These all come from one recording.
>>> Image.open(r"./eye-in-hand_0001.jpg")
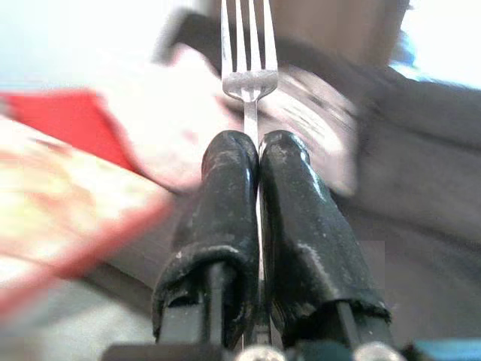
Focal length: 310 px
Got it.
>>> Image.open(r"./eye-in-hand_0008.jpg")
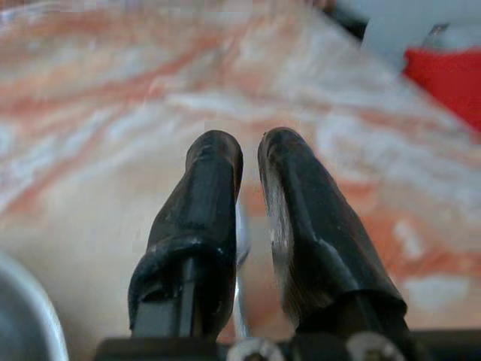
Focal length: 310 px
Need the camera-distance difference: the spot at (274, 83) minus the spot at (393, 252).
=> 13.9 centimeters behind.
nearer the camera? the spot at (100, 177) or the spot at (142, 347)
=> Should be the spot at (142, 347).
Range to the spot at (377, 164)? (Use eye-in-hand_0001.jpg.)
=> The camera is 84.4 centimeters from the spot at (377, 164).
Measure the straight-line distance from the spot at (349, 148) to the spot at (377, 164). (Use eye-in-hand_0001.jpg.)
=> About 9.2 centimeters, straight-line.
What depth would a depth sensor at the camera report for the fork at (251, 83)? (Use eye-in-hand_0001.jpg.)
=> About 11.9 centimeters from the camera.
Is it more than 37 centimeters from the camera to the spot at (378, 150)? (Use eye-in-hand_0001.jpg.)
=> yep
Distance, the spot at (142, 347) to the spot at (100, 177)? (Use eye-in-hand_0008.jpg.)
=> It comes to 17.3 centimeters.
